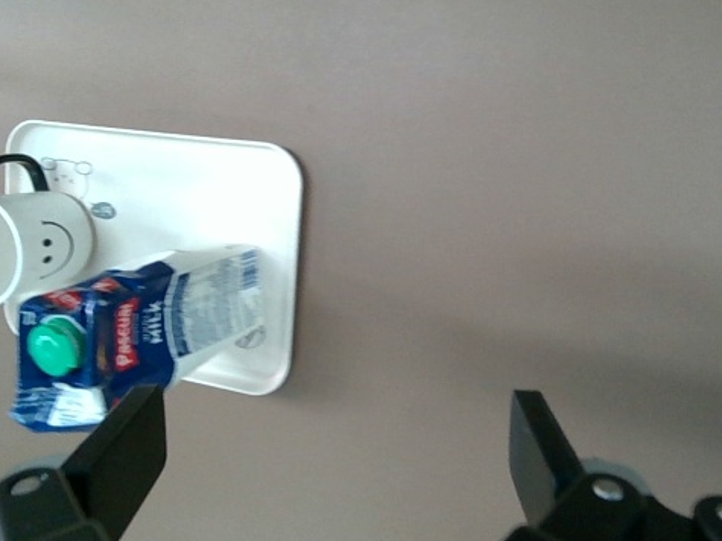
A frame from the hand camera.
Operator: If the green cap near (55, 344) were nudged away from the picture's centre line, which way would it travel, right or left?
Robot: left
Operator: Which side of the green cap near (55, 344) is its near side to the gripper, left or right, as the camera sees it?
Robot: right
